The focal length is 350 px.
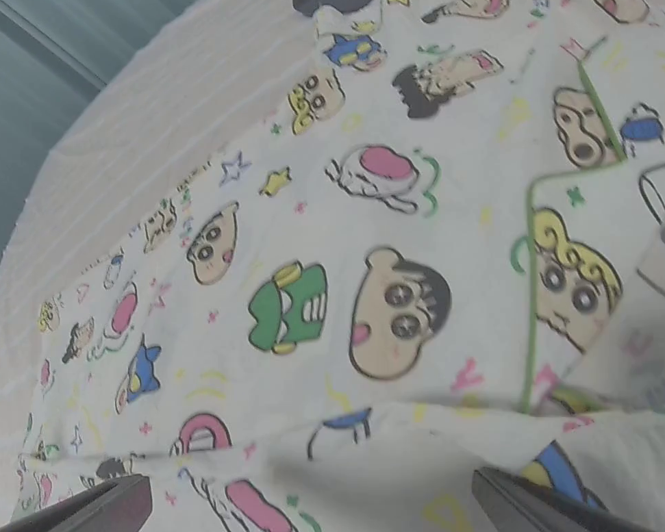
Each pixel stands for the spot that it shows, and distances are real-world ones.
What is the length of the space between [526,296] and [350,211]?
9.0 cm

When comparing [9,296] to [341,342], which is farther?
[9,296]

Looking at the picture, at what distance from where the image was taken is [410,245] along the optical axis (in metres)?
0.148

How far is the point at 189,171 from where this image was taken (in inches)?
11.72

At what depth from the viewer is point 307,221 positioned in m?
0.186

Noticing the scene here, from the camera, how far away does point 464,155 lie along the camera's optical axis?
0.154 m

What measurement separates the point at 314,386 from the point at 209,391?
6.2cm

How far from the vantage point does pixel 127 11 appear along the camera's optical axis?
42.05 inches

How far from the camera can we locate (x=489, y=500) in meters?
0.078

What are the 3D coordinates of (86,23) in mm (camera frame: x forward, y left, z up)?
(1042, 919, 970)

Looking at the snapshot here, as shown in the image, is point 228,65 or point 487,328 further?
point 228,65

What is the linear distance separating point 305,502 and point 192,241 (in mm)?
181

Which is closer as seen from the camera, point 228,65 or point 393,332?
point 393,332

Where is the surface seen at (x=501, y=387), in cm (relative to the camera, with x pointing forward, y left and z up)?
(10.7, -5.6, -3.8)

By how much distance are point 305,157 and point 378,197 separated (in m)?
0.065

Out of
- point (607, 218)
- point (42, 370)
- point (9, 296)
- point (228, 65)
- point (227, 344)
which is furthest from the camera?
point (9, 296)

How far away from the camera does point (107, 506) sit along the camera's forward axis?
2.28 inches

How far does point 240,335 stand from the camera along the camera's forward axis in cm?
17.4

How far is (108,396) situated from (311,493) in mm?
169

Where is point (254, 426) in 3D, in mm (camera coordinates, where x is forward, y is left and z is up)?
(144, 34, -71)

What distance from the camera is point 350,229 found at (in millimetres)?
168

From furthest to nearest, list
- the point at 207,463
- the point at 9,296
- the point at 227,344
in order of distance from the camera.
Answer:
the point at 9,296 → the point at 227,344 → the point at 207,463
